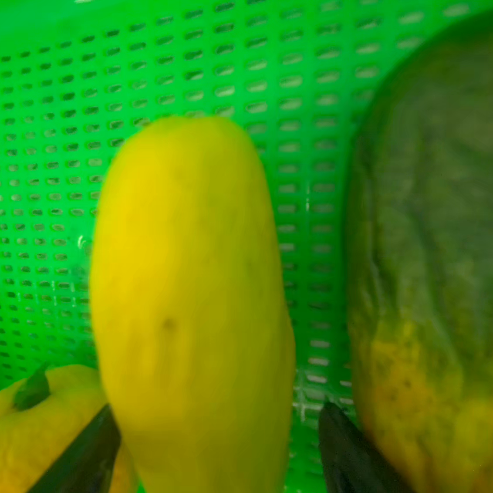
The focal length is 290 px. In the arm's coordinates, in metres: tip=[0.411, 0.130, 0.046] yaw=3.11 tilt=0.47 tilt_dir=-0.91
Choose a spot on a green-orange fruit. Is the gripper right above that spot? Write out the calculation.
Green-orange fruit: at (471, 269)
Going straight down, the gripper lands at: (237, 372)
Offset right in the image: about 0.057 m
Offset up in the image: about 0.051 m
Image right, in the arm's axes = (cos(yaw), sin(yaw)) = (cos(3.11), sin(3.11)) = (-1.000, 0.032)
Image up, in the arm's axes = (-sin(yaw), cos(yaw)) = (-0.032, -1.000)
Move = offset right * image right + offset up * image up = 0.057 * (-1.000, 0.032) + 0.051 * (-0.032, -1.000) = (-0.059, -0.049) m
Target = tip + move = (0.411, 0.130) + (-0.059, -0.049) = (0.352, 0.081) m
Length of the move = sqrt((-0.059)^2 + (-0.049)^2) = 0.077 m
Lined up (within 0.02 m)? 0.077 >= 0.02, so no
